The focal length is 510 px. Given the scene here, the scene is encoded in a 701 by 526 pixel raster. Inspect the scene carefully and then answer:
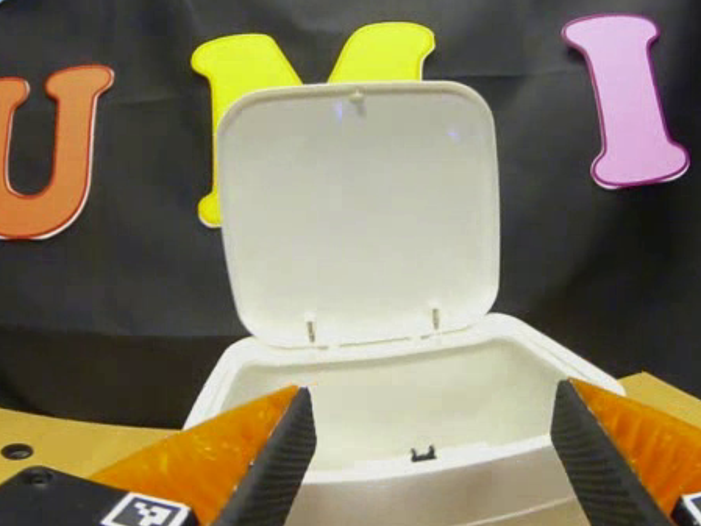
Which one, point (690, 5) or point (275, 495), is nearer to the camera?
point (275, 495)

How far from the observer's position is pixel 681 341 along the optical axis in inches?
26.35

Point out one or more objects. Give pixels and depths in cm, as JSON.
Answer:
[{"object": "open lid", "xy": [356, 213], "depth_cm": 31.5}, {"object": "bin", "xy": [428, 487], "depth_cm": 15.9}]

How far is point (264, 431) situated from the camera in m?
0.132

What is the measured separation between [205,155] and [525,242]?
1.527 ft

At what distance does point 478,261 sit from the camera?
12.89 inches

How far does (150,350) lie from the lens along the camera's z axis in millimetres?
632

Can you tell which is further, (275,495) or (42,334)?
(42,334)

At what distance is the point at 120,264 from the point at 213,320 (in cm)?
15.0

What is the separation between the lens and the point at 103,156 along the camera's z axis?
0.615m

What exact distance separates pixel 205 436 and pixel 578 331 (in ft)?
2.317

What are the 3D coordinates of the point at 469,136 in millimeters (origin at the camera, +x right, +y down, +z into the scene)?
(76, -92, 306)

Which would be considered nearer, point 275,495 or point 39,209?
point 275,495

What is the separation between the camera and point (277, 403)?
149 millimetres

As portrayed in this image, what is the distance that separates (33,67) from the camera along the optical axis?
0.594 m

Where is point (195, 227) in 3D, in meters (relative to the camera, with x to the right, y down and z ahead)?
(-0.204, -0.047, 0.633)

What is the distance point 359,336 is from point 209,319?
35.7 centimetres

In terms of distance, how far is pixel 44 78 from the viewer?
1.959 feet
